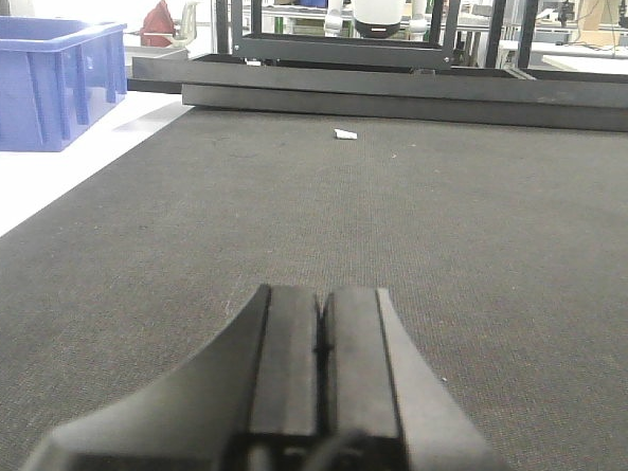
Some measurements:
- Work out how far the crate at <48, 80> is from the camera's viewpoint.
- about 738 mm
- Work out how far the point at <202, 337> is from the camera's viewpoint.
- about 341 mm
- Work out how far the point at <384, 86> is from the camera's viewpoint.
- about 893 mm
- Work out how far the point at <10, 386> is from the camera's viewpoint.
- about 292 mm
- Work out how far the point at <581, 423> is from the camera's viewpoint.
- about 286 mm
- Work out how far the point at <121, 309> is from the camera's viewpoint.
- about 366 mm
